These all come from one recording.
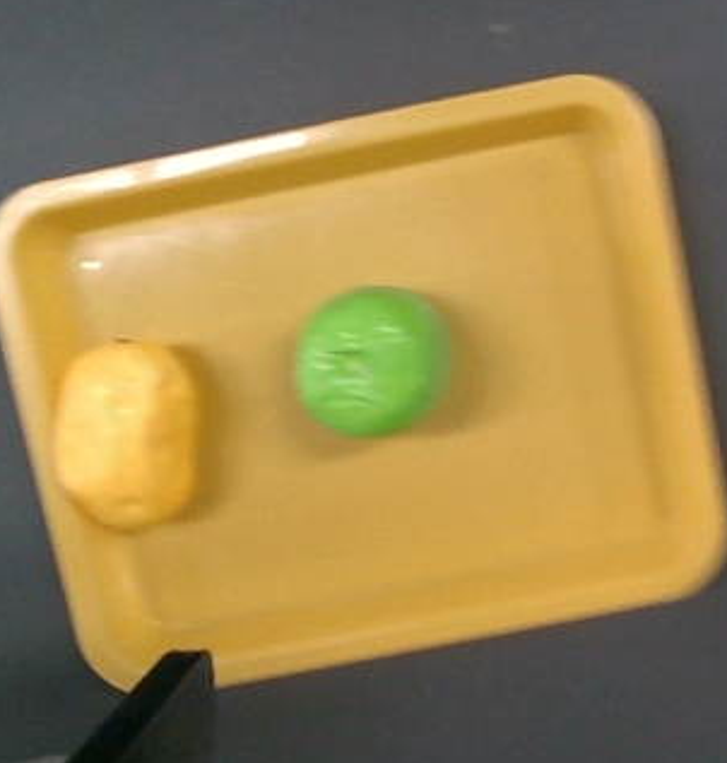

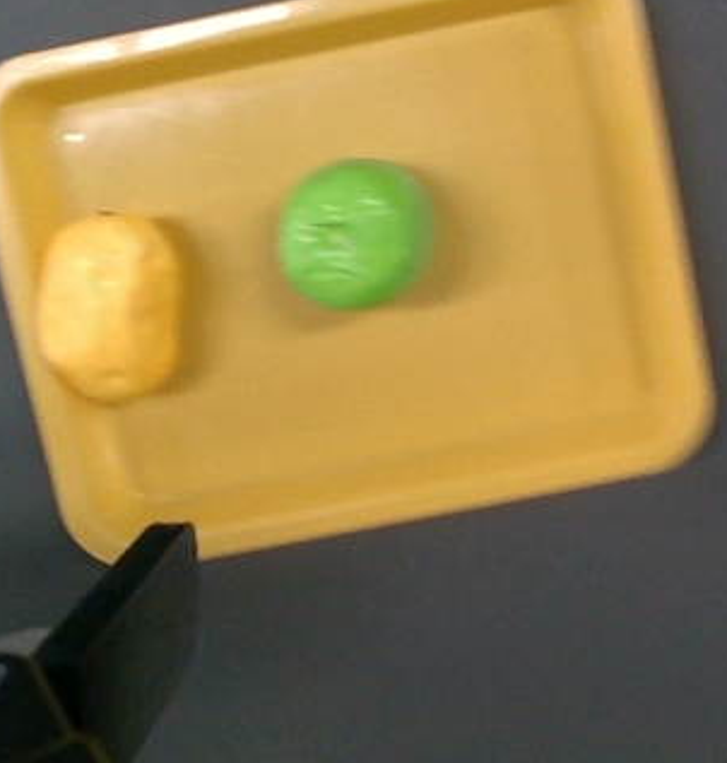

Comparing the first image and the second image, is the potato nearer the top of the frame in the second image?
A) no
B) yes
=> B
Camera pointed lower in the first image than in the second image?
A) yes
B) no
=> B
